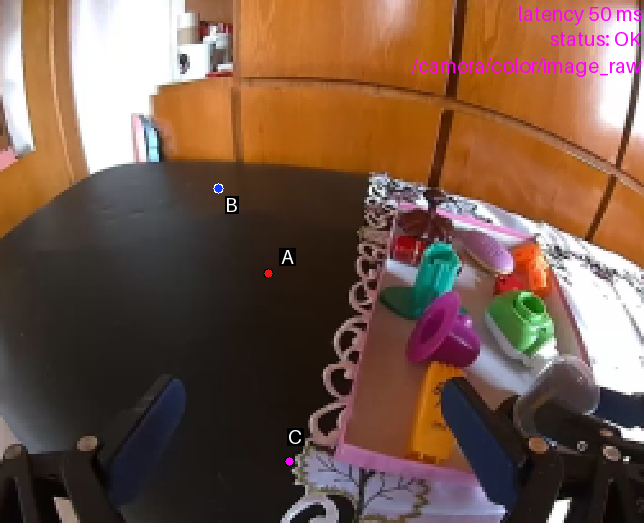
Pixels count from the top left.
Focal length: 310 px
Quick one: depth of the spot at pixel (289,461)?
14.5 centimetres
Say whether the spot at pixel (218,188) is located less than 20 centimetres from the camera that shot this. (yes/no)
no
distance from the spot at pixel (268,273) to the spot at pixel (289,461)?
17.6 centimetres
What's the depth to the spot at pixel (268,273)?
28.7 centimetres
